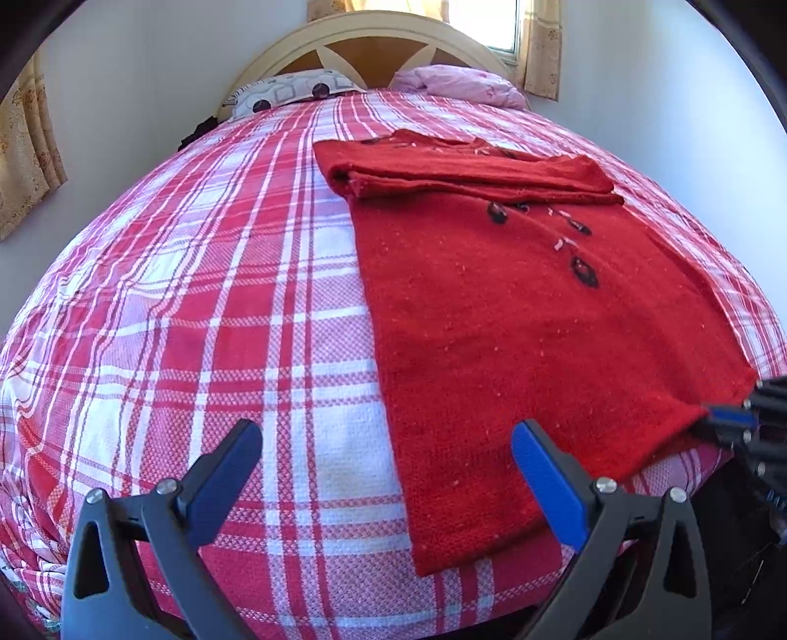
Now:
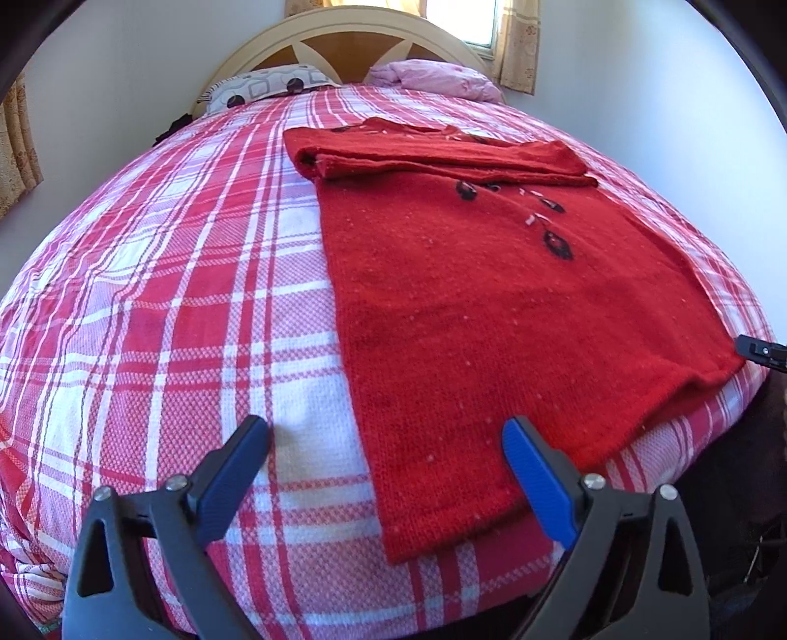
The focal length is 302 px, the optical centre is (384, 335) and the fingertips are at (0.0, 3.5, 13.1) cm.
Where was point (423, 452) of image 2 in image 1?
[450, 477]
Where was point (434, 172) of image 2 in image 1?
[466, 192]
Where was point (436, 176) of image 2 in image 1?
[468, 197]
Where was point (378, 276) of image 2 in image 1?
[415, 304]
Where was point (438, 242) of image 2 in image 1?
[471, 269]
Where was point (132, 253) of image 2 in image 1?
[165, 266]
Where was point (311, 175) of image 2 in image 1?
[343, 192]
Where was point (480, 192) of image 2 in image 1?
[511, 215]
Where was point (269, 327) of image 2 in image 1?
[309, 352]
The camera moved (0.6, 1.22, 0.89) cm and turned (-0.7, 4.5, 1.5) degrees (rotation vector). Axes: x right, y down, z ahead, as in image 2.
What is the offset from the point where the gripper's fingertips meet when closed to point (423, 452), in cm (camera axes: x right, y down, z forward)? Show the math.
Same point in image 1: (450, 477)
Lens distortion: too large to triangulate
Depth by eye ≈ 10.1 cm
Right of the camera ≈ 1.4 cm
Down from the camera ≈ 4.1 cm
From the fingertips = (right, down, depth) - fingertips = (1.4, 4.1, 10.1) - (0.0, 3.5, 13.1) = (1.4, 0.6, -3.0) cm
Between the fingers? maybe
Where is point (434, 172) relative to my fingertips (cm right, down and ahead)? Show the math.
Same point in image 1: (466, 192)
Lens distortion: too large to triangulate
Depth by eye ≈ 24.6 cm
Right of the camera ≈ 4.6 cm
Down from the camera ≈ -15.1 cm
From the fingertips = (right, down, depth) - fingertips = (4.6, -15.1, 24.6) - (0.0, 3.5, 13.1) = (4.6, -18.6, 11.5) cm
Between the fingers? no
